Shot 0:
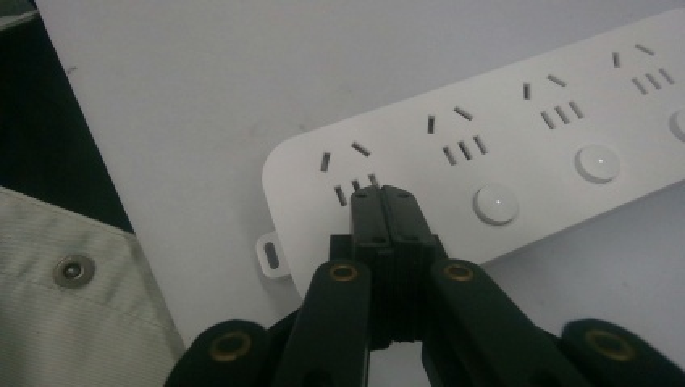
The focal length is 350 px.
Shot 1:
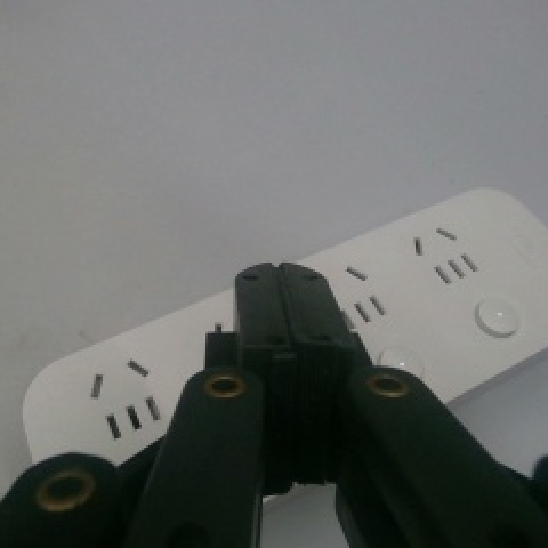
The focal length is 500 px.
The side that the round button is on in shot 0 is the right.
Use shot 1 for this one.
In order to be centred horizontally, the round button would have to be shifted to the left.
